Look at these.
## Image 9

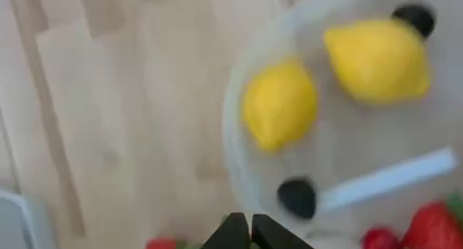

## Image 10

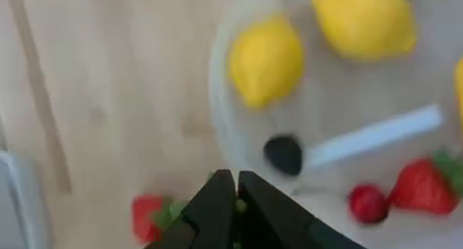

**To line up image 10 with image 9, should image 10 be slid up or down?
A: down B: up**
A

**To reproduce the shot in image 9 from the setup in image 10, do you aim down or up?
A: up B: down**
A

